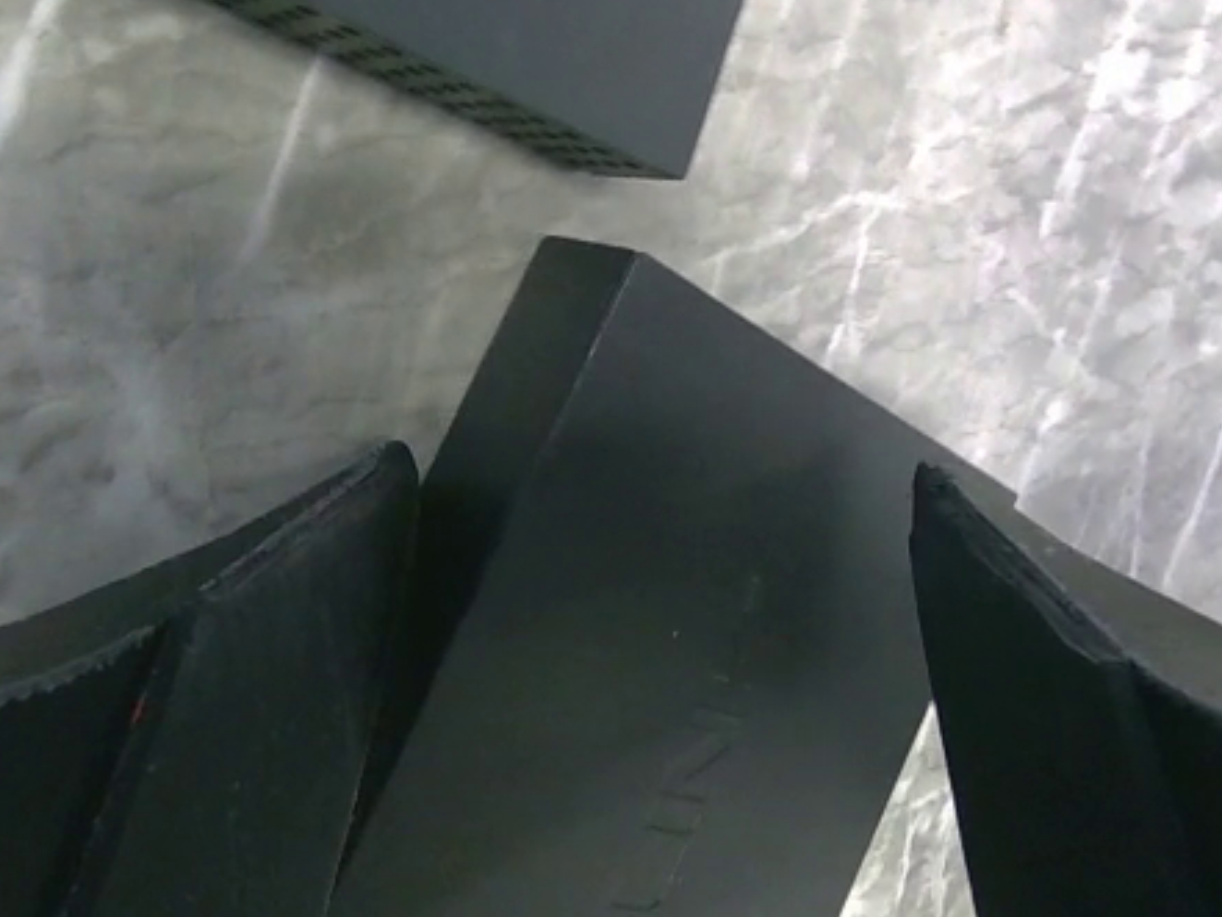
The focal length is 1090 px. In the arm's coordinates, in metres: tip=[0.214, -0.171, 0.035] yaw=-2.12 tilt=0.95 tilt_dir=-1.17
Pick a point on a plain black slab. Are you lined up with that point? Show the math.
Plain black slab: at (641, 788)
Spot straight below the gripper: (659, 482)
Gap right in the image ≈ -0.003 m
Gap up in the image ≈ -0.045 m
Image right, in the arm's axes = (cos(yaw), sin(yaw)) = (cos(-2.12), sin(-2.12)) = (-0.522, -0.853)
Image up, in the arm's axes = (-sin(yaw), cos(yaw)) = (0.853, -0.522)
Move = gap right * image right + gap up * image up = -0.003 * (-0.522, -0.853) + (-0.045) * (0.853, -0.522) = (-0.037, 0.026) m
Goal = tip + move = (0.214, -0.171) + (-0.037, 0.026) = (0.177, -0.145) m
Length of the move = sqrt((-0.037)^2 + 0.026^2) = 0.045 m
Lined up (within 0.02 m)? 0.045 >= 0.02, so no
